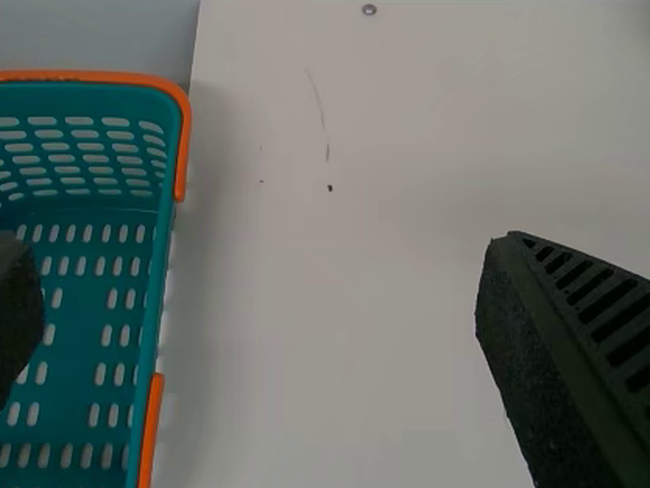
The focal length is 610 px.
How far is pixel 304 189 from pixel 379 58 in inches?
6.36

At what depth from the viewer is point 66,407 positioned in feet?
1.88

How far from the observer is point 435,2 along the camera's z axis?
610 millimetres

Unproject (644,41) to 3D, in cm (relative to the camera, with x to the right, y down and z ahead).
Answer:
(31.6, -20.1, 59.6)

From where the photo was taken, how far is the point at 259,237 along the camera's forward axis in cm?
49.6

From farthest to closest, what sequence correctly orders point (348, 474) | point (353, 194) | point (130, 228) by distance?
point (130, 228)
point (353, 194)
point (348, 474)

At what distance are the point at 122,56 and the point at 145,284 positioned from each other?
0.27 m

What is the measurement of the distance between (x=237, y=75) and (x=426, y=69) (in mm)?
180

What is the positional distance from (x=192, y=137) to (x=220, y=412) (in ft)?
0.78

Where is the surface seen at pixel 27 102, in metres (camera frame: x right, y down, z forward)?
(-0.267, -0.127, 0.524)

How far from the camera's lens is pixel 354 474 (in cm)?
42.6

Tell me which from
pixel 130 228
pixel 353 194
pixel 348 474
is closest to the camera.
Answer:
pixel 348 474

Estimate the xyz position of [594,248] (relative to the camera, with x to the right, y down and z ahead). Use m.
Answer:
(0.219, 0.003, 0.503)

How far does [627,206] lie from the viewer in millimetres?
520

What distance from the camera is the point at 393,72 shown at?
570 mm

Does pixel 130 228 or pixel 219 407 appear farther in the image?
pixel 130 228

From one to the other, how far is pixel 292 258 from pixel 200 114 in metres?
0.17

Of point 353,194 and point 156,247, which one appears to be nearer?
point 156,247

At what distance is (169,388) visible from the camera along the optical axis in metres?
0.44

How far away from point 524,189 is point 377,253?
0.14 metres

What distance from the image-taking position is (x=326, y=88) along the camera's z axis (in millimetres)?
561

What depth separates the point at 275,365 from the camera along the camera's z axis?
0.45 m
